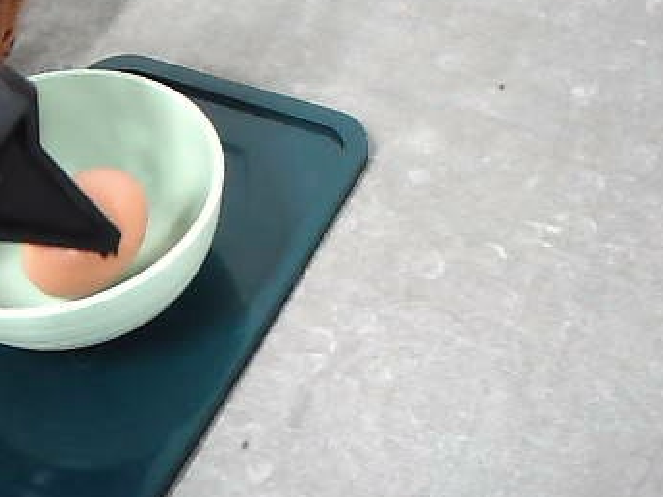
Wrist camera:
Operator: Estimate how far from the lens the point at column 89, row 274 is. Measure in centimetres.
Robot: 34.3 centimetres from the camera.
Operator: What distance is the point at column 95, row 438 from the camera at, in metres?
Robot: It's roughly 0.331 metres from the lens.
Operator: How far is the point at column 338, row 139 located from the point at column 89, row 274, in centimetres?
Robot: Roughly 15.0 centimetres.
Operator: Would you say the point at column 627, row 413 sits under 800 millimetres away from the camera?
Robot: yes
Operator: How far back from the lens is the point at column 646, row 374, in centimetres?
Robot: Estimated at 35.2 centimetres.
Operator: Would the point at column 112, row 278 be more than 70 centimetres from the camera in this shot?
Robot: no
